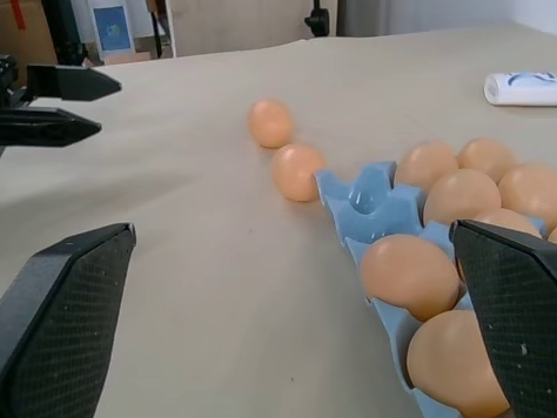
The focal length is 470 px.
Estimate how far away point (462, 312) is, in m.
0.187
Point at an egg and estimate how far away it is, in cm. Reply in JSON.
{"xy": [408, 271], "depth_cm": 21.5}
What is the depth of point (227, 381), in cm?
21.4
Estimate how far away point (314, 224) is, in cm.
32.0
